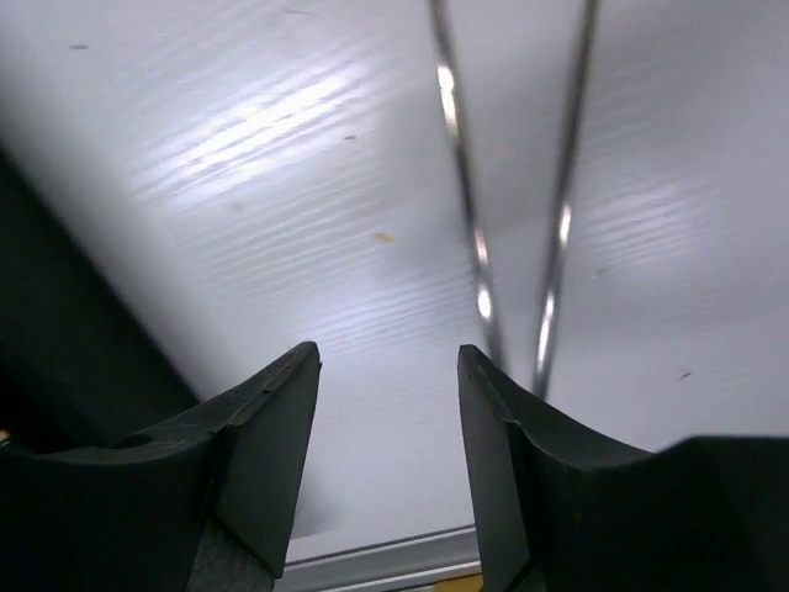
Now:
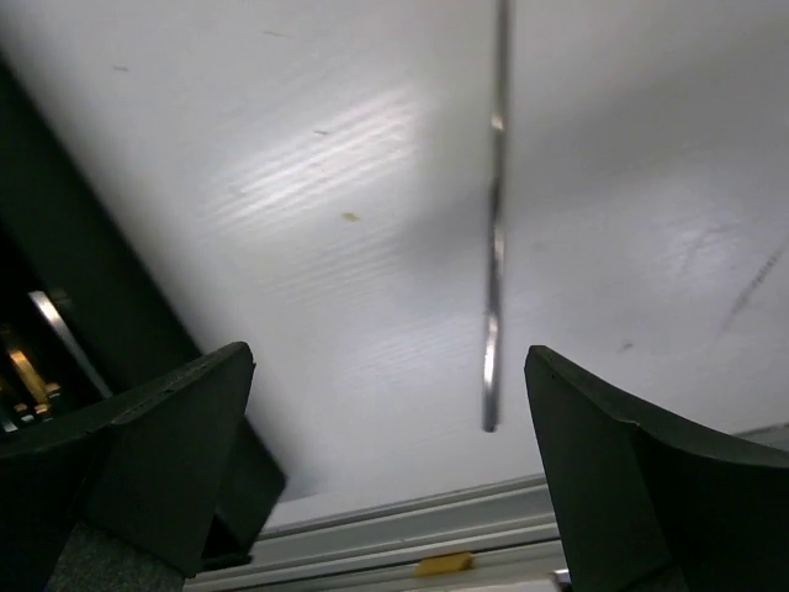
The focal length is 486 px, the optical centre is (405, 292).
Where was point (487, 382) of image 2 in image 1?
hidden
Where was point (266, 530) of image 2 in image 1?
hidden
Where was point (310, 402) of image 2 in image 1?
[323, 439]
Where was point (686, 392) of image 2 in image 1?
[740, 420]
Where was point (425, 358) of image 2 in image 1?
hidden
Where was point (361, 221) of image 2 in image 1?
[396, 243]
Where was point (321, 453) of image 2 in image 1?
[334, 490]
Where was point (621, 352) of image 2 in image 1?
[679, 381]
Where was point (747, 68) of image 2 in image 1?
out of view
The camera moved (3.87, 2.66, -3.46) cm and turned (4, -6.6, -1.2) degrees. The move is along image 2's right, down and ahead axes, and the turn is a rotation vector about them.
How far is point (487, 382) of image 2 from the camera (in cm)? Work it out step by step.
In image 1: hidden, so can't triangulate
Estimated depth: about 24.1 cm
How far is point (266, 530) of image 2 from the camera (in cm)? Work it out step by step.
In image 1: hidden, so can't triangulate
Estimated depth: about 31.9 cm
